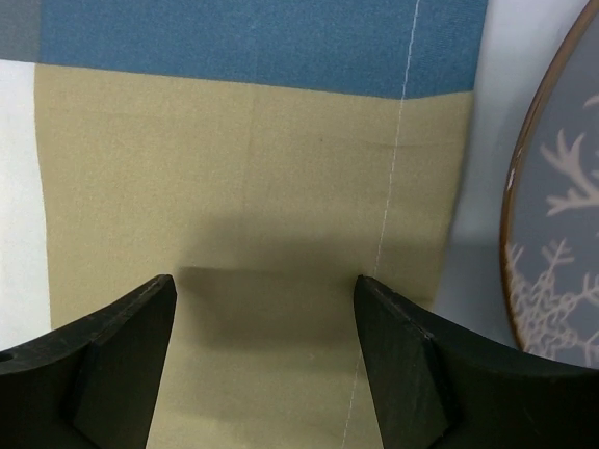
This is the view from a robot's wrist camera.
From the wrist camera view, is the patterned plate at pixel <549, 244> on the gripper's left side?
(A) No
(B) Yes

A

